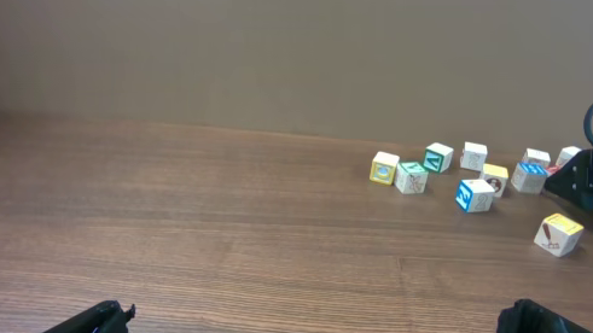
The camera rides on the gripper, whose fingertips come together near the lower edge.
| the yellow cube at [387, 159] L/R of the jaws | right |
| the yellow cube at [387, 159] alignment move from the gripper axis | 89 millimeters right, 127 millimeters down |
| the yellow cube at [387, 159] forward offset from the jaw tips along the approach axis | 407 millimeters |
